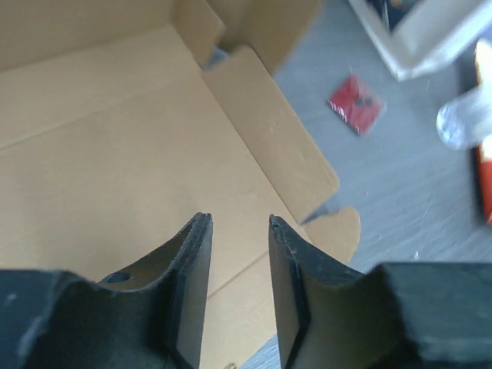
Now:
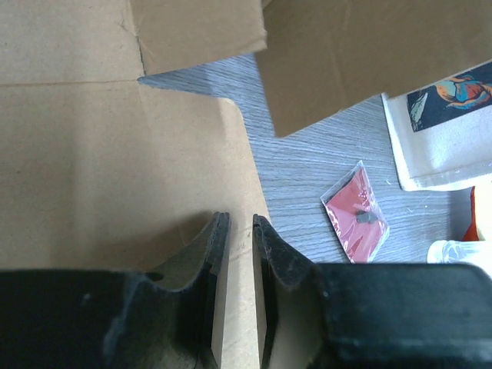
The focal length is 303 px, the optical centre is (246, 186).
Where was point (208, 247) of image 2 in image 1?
on the gripper
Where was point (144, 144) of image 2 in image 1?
[220, 94]
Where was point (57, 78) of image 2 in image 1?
[180, 78]
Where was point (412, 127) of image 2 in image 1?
[387, 32]
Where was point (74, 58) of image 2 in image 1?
[182, 68]
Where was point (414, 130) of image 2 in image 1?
[389, 33]
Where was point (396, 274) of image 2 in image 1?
on the gripper
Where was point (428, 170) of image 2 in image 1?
[409, 56]
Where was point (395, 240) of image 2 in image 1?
[397, 113]
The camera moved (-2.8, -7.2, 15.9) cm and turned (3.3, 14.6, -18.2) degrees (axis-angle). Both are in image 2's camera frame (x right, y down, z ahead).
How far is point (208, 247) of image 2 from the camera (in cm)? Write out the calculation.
Same point in image 1: it moves with the camera, so can't triangulate
Depth by eye ≈ 9.9 cm
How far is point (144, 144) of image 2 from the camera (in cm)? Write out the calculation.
Same point in image 1: (220, 94)
Lens distortion: small
Corrected for the turn = (220, 94) rotated by (-3.3, -14.6, 18.2) degrees = (170, 93)
Shift in y = 93 − 144 = -51 px
Pixels from centre = 93 − 186 = -93 px
Depth = (focal length × move down − pixels from centre × move ahead) / shift = (303 × (-7.2) − (-93) × 15.9) / (-51) = (-2181.6 − (-1478.7)) / (-51) = -702.9 / (-51) = 13.8 cm
